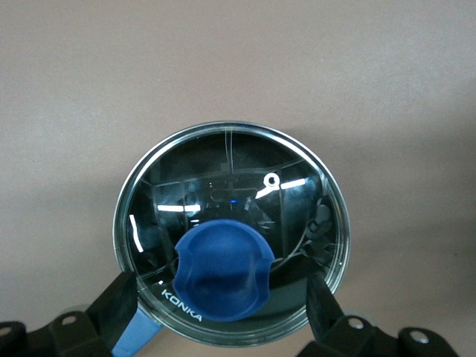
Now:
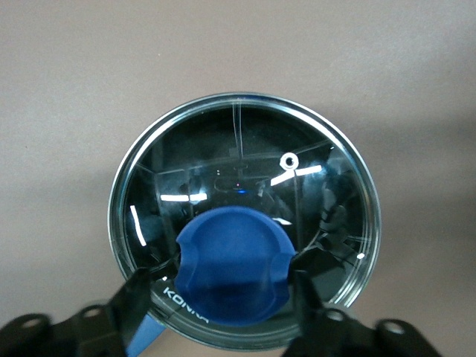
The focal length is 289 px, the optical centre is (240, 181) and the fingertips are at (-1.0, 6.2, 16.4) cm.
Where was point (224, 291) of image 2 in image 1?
[215, 292]
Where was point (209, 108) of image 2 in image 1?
[203, 134]
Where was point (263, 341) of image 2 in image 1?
[250, 337]
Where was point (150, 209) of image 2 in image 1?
[151, 220]
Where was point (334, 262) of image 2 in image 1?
[316, 266]
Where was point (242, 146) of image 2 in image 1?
[232, 164]
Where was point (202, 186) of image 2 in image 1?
[197, 200]
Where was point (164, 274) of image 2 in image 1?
[160, 278]
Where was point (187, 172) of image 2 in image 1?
[183, 184]
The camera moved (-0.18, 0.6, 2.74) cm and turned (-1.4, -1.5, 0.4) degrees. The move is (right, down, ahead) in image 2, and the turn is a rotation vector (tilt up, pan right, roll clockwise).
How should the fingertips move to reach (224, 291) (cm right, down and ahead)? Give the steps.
In image 1: (215, 292)
Lens distortion: small
Corrected for the turn = (215, 292) rotated by (1.4, 1.5, -0.4) degrees = (224, 284)
Shift in y = 284 - 291 = -7 px, too small to triangulate
Depth: about 14.1 cm
Right of the camera = (x - centre x) * depth / focal length = (224 - 240) * 14.1 / 289 = -0.8 cm
Down from the camera = (y - centre y) * depth / focal length = (291 - 181) * 14.1 / 289 = 5.4 cm
From the fingertips = (right, down, depth) - fingertips = (-0.8, 5.4, 14.1) - (-1.0, 6.2, 16.4) = (0.2, -0.8, -2.3) cm
Is that point where the fingertips would close? maybe
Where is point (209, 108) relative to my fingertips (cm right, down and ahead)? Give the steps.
In image 1: (203, 134)
Lens distortion: small
Corrected for the turn = (203, 134) rotated by (1.4, 1.5, -0.4) degrees = (210, 127)
Shift in y = 127 - 108 = 19 px
Pixels from centre = 127 - 181 = -54 px
Depth = (focal length * move down - pixels from centre * move ahead) / shift = (289 * 0.6 - (-54) * 2.74) / 19 = (173.4 - (-147.96)) / 19 = 321.36 / 19 = 16.9 cm
Right of the camera = (x - centre x) * depth / focal length = (209 - 240) * 16.9 / 289 = -1.8 cm
Down from the camera = (y - centre y) * depth / focal length = (108 - 181) * 16.9 / 289 = -4.3 cm
From the fingertips = (right, down, depth) - fingertips = (-1.8, -4.3, 16.9) - (-1.0, 6.2, 16.4) = (-0.8, -10.5, 0.5) cm
Is that point where the fingertips would close? no
